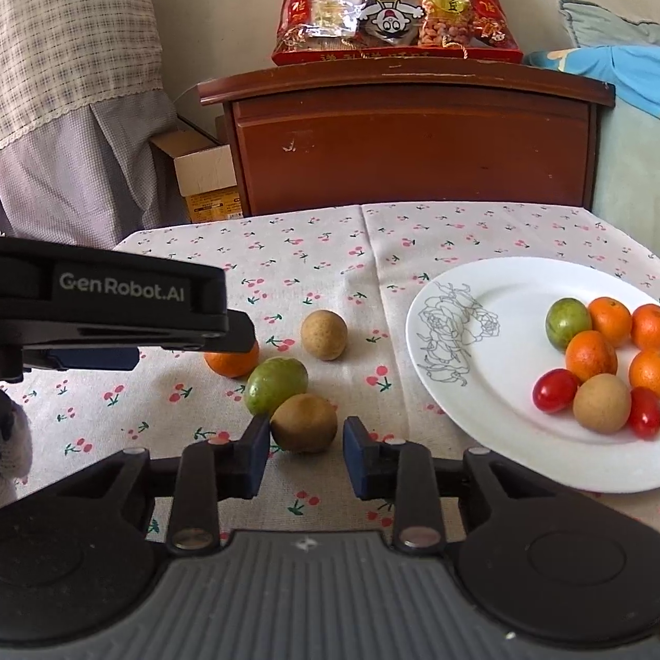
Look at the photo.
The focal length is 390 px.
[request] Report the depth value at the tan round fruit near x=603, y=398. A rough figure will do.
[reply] roughly 13 centimetres
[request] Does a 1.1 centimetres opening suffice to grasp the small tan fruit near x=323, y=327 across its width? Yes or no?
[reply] no
